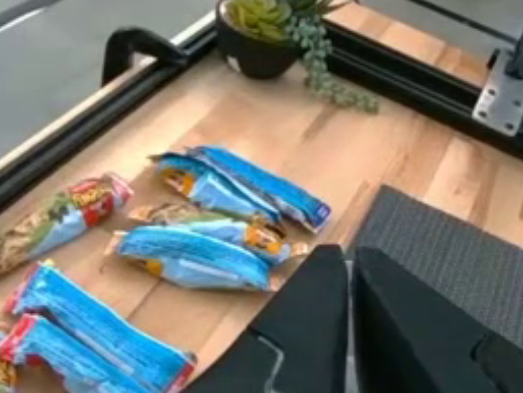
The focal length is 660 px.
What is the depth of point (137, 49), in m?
0.652
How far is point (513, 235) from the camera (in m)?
0.604
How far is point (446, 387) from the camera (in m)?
0.062
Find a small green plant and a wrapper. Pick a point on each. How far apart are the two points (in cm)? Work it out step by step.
Small green plant: at (257, 13), depth ≈ 66.3 cm
Wrapper: at (82, 204), depth ≈ 48.6 cm
Gap in the image plane ≈ 21.7 cm
Depth gap = 66.3 − 48.6 = 17.7 cm
Total distance = √(gap in the image plane² + depth gap²) = √(21.7² + 17.7²) = 28.0 cm
